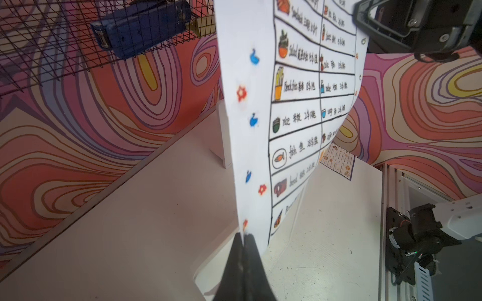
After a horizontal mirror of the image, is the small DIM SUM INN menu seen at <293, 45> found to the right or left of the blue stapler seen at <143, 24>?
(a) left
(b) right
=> a
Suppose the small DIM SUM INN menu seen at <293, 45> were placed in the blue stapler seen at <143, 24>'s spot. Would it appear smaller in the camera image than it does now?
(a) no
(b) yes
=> b
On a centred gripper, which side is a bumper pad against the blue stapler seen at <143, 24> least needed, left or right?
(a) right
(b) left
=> a
